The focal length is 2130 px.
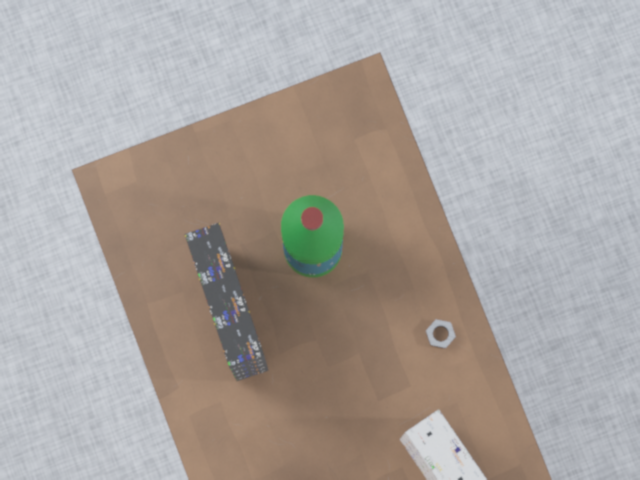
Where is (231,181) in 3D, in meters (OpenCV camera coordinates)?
(-0.133, -0.088, 3.213)

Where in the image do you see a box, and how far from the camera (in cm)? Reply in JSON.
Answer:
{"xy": [226, 302], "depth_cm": 290.9}

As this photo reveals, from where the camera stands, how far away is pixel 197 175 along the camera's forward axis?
3.214m

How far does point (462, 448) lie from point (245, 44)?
54.83 inches

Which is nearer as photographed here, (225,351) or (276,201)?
(225,351)

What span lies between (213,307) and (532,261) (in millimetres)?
1277

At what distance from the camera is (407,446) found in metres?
3.097

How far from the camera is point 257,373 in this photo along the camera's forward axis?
124.23 inches

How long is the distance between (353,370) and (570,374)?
3.140ft

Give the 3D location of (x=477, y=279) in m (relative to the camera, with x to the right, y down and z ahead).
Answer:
(0.299, 0.075, 4.054)

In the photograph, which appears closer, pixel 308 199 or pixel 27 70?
pixel 308 199

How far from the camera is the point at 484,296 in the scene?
159.44 inches

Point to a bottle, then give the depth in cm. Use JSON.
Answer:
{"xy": [312, 235], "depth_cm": 292.0}

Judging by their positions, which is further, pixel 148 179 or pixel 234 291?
pixel 148 179

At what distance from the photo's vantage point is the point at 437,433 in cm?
294.5

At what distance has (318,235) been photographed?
292.3 cm

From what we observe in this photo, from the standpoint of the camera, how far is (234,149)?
10.562 ft

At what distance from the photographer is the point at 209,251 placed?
2.919 m

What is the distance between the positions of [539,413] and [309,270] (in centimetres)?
104.6
